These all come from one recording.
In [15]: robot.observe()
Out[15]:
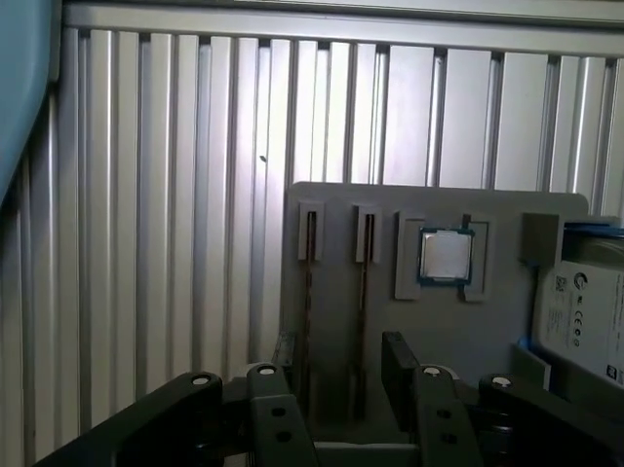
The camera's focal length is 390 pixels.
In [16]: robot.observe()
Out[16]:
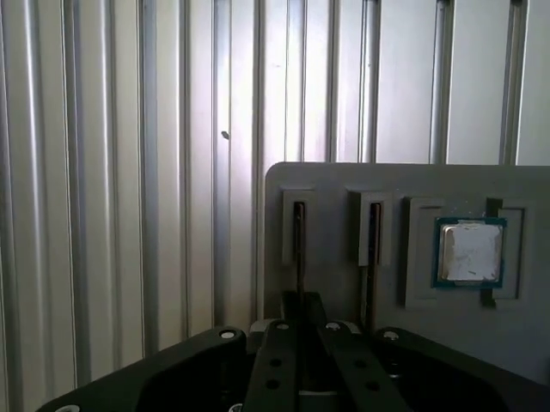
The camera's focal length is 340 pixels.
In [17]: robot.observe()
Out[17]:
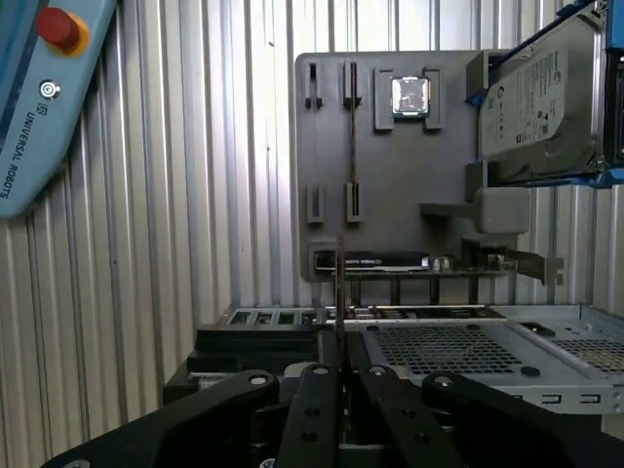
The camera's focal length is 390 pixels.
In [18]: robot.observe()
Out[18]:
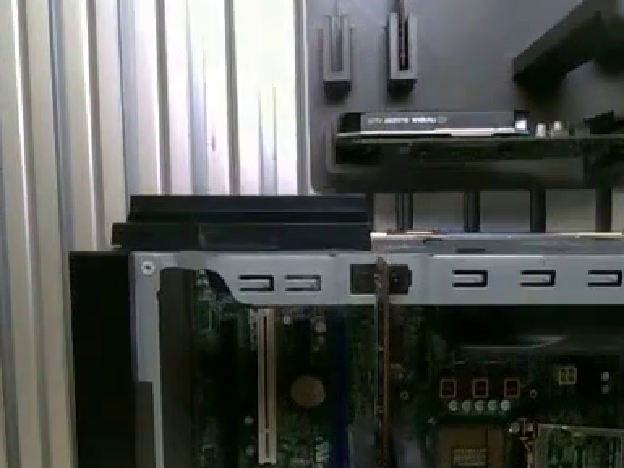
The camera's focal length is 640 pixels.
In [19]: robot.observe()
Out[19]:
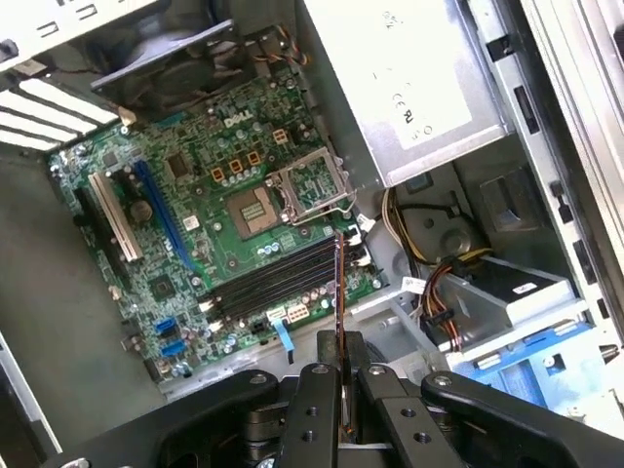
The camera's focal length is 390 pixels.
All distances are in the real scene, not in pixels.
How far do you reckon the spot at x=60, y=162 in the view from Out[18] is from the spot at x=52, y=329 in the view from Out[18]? around 98 millimeters
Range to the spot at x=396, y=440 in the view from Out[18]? around 153 millimeters
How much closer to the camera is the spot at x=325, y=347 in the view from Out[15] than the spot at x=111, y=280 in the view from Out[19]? 106 millimeters
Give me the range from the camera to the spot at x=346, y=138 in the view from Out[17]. around 360 millimeters
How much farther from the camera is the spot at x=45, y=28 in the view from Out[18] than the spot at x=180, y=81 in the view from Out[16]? 196 millimeters
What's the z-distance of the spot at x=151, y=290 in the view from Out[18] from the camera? around 214 millimeters
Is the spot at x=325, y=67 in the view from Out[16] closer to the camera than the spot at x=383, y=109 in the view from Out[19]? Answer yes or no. yes
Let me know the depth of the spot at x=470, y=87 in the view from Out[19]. around 217 millimeters
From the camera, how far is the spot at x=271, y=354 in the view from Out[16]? around 94 millimeters
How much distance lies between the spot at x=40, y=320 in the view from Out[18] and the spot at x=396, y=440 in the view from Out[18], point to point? around 292 millimeters
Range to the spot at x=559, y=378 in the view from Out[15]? around 233 millimeters
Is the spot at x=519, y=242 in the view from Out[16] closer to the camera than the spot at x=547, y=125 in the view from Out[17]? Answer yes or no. yes
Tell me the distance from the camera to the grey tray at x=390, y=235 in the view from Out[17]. around 367 millimeters
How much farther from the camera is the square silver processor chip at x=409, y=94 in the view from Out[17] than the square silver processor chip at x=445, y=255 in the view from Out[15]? 95 millimeters
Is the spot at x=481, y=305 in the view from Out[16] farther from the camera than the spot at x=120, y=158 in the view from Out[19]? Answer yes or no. no
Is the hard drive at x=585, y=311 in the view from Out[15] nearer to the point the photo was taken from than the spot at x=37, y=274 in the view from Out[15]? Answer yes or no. yes
